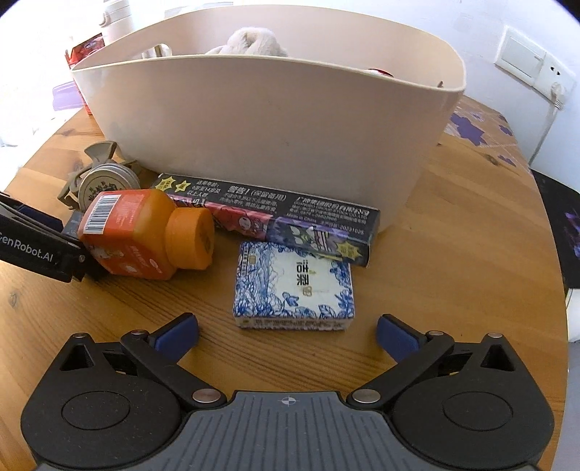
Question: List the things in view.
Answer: Bin, orange bottle, patterned packet, dark patterned box, wooden table, black gripper fingers, wall socket

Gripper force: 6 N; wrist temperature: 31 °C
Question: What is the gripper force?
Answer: The gripper force is 6 N.

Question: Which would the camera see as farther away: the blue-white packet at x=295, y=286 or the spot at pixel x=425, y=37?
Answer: spot at pixel x=425, y=37

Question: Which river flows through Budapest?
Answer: The Danube

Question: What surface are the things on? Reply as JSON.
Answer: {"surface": "wooden tabletop"}

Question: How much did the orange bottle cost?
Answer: Can't tell from the photo.

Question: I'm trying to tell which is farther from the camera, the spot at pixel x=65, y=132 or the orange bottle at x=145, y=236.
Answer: spot at pixel x=65, y=132

